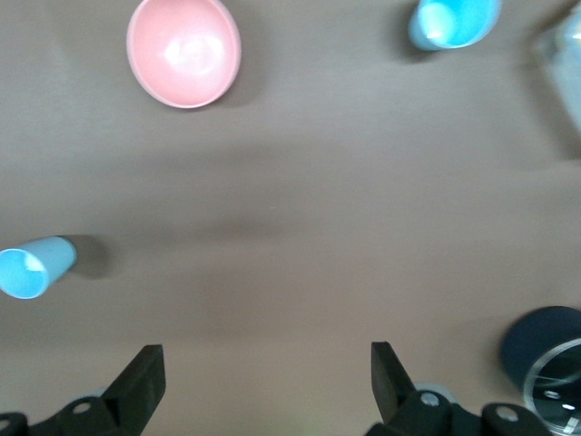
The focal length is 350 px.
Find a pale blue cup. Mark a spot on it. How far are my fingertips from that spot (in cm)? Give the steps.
Where the fingertips would meet: at (269, 347), depth ≈ 16.4 cm
Pale blue cup: at (21, 267), depth ≈ 51.9 cm
Ahead = object depth − fingertip depth = 51.9 − 16.4 = 35.5 cm
Right of the fingertips ≈ -39.4 cm
Down from the fingertips ≈ 1.2 cm
Distance = √(ahead² + right² + down²) = √(35.5² + (-39.4)² + 1.2²) = 53.0 cm
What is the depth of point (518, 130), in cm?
47.5
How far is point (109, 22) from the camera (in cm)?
46.3
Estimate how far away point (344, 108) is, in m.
0.479
